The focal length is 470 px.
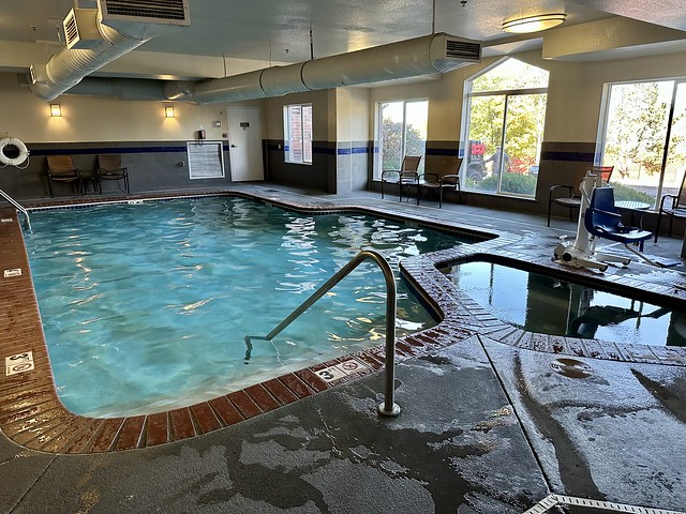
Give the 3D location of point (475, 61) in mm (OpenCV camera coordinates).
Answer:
(1308, -1933, 4680)

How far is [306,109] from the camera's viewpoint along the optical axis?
36.9 ft

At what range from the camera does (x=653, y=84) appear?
609cm

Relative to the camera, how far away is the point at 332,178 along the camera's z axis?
10.2 m

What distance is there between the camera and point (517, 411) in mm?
2096

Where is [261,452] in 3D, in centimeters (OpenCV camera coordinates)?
(-31, 75, 181)

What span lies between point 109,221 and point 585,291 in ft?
23.0

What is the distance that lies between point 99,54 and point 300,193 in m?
5.74

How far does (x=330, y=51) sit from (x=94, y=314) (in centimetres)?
568

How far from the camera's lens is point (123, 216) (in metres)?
8.09

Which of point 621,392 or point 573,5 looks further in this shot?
point 573,5

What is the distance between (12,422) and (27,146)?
962cm

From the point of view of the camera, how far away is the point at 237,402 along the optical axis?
7.07 ft

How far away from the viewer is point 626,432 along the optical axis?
196cm

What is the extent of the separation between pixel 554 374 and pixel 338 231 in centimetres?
465

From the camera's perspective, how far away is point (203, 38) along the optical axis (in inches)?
268

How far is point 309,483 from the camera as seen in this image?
166 cm

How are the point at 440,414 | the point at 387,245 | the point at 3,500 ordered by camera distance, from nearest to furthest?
the point at 3,500, the point at 440,414, the point at 387,245

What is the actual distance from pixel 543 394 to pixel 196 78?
9143 mm

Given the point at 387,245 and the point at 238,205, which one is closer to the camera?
the point at 387,245

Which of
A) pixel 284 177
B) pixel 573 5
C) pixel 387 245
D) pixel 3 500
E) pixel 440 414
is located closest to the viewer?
pixel 3 500

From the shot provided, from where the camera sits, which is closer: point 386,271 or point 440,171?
point 386,271

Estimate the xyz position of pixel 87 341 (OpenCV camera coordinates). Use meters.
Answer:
(-1.89, 0.62, 3.51)
